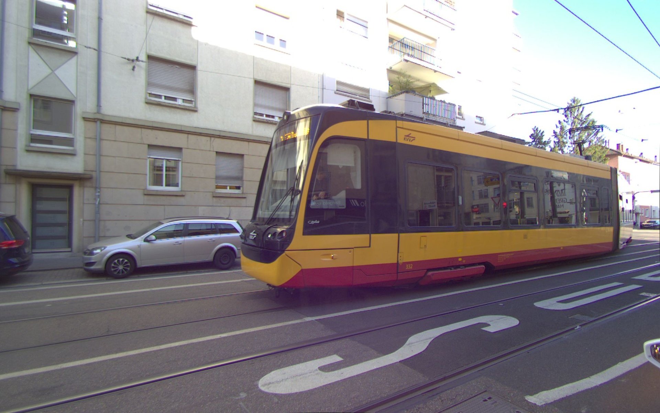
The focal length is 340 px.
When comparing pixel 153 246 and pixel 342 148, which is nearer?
pixel 342 148

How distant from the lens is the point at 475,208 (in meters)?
7.87

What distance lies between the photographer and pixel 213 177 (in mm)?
14102

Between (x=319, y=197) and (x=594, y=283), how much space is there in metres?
6.43

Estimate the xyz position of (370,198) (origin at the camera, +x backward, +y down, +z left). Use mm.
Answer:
(-5895, -176, -661)

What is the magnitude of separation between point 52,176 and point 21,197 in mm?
1016

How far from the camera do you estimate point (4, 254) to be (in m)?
7.62

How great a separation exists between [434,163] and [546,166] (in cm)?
507

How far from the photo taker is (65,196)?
1161cm

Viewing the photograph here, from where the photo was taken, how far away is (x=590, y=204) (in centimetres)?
1195

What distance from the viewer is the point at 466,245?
7285mm

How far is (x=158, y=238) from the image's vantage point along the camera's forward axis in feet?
30.3

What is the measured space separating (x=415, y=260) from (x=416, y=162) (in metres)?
1.79

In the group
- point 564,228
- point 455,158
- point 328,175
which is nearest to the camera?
point 328,175

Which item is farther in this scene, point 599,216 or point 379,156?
point 599,216

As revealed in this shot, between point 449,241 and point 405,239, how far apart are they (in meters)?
1.26

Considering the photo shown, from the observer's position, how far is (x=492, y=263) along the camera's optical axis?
863cm

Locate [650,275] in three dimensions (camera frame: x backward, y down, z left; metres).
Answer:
(-8.40, 1.58, -7.91)

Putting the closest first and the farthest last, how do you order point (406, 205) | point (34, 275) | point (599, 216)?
1. point (406, 205)
2. point (34, 275)
3. point (599, 216)

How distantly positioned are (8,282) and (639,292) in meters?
13.4

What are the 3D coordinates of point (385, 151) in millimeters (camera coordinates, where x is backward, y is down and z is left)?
(-6202, -1012, -968)

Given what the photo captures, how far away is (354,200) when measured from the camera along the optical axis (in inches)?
240

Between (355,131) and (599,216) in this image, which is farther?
(599,216)
